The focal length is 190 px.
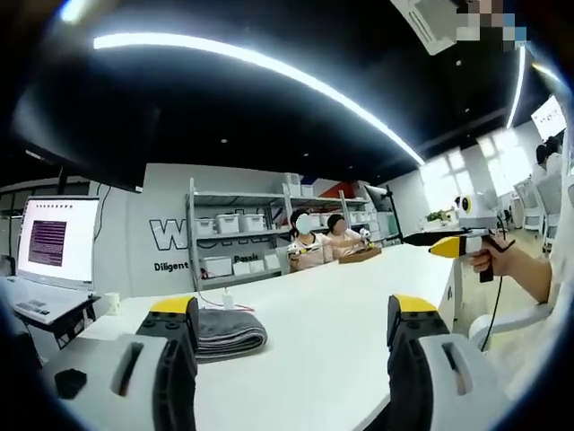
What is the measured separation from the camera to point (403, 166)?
4591mm

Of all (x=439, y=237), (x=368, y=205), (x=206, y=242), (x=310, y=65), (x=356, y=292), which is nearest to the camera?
(x=439, y=237)

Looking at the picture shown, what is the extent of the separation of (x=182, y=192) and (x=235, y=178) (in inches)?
39.35

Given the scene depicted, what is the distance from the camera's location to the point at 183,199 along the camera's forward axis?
103.02 inches

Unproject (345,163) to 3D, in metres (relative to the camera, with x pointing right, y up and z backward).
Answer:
(1.262, 1.165, -4.095)

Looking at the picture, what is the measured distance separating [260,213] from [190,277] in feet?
5.37

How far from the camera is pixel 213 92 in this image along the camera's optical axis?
174.2cm

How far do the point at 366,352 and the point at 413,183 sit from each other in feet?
19.15

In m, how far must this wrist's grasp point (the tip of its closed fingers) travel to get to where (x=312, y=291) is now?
0.66

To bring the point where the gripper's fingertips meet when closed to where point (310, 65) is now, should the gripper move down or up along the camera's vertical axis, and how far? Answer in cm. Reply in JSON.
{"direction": "up", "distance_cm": 174.4}

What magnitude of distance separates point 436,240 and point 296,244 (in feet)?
4.93

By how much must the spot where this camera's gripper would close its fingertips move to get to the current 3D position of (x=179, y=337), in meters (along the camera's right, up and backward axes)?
(-0.050, -0.007, 0.060)

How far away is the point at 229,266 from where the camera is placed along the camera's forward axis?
8.108 feet

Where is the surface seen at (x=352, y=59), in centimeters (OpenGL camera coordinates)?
(73.4, 182.1, -157.7)

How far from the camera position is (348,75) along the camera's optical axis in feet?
6.00

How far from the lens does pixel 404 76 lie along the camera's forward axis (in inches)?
69.47

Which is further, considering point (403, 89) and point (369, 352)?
point (403, 89)

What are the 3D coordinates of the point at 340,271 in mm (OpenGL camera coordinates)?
(298, -338, -1072)

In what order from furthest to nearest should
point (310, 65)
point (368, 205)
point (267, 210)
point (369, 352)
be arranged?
point (368, 205), point (267, 210), point (310, 65), point (369, 352)

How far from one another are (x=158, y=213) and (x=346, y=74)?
3.21 m

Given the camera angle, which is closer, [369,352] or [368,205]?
[369,352]

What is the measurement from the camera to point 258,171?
3.60 meters

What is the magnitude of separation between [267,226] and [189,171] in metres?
1.67

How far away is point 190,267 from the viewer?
8.091 feet

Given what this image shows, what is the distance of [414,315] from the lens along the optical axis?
0.235 ft

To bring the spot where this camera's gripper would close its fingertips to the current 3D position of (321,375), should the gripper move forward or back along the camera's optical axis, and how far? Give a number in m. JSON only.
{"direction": "forward", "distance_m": 0.065}

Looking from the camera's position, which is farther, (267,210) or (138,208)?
(267,210)
